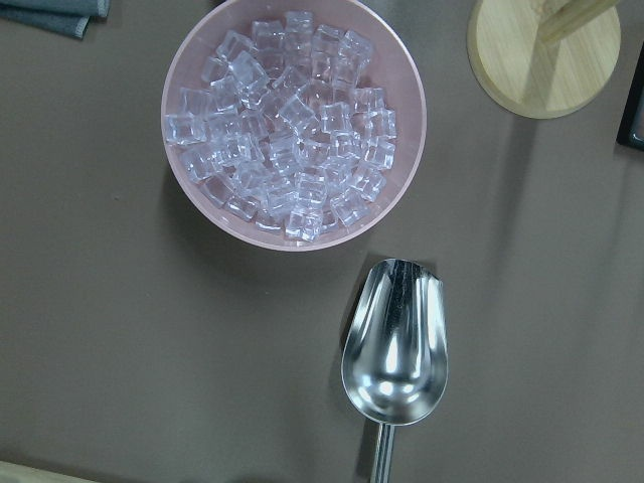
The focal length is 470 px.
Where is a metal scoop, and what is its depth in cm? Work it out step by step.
Location: (394, 356)
Edge pixels: (341, 370), (447, 370)
Span in pixels = 447 - 341 = 106 px
Physical span ≈ 9.7 cm
Depth = focal length · physical span / span in pixels = 470 · 9.7 / 106 = 43.0 cm
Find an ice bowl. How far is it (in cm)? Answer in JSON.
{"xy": [392, 70], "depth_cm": 37.4}
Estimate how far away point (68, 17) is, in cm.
42.2
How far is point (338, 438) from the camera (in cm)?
46.0
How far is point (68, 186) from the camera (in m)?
0.43
